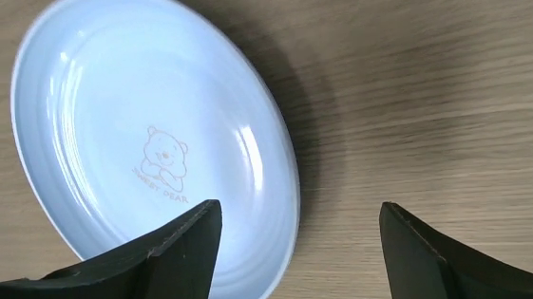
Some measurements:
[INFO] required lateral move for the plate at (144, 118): Left.
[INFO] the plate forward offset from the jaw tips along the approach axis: 80 mm.
